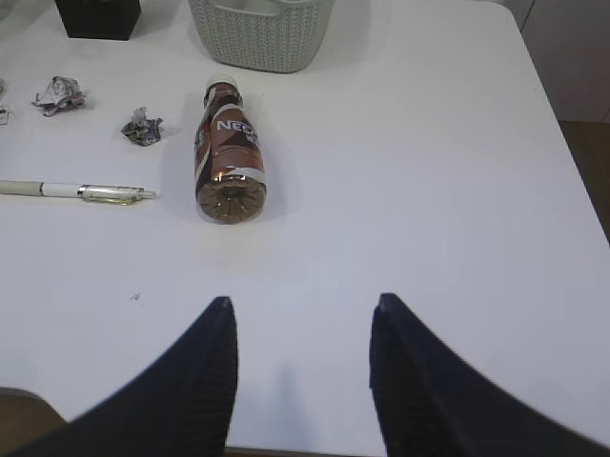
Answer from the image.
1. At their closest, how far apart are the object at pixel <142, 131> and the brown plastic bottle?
Approx. 4.8 centimeters
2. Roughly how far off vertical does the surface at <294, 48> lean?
Approx. 13 deg
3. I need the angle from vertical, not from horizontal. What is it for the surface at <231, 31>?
Approx. 10 deg
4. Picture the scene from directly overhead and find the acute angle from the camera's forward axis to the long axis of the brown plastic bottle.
Approx. 12 deg
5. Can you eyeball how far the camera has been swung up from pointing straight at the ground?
Approx. 36 deg
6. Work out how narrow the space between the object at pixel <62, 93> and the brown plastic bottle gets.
Approx. 13.1 centimeters
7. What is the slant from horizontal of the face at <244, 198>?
Approx. 87 deg
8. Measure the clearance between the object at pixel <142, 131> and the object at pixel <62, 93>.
Approx. 6.0 centimeters
